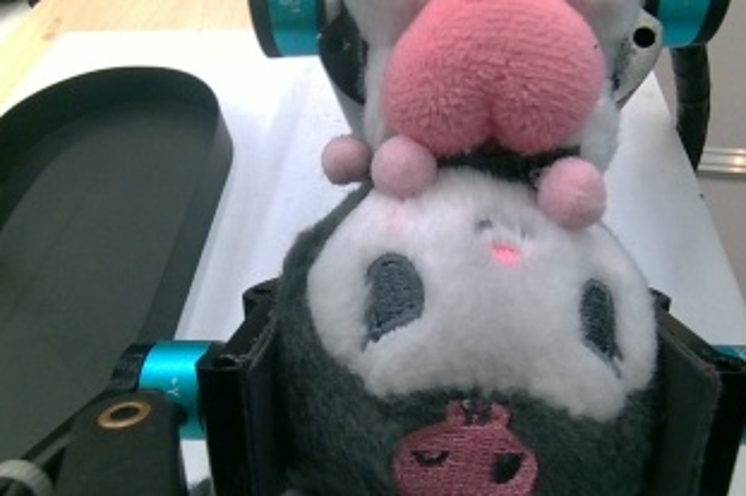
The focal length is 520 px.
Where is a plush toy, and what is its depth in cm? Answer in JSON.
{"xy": [471, 398], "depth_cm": 5.8}
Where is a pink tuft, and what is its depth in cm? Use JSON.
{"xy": [572, 190], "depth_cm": 6.1}
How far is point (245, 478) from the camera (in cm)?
6.3
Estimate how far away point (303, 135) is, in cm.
36.4
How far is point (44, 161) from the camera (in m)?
0.357
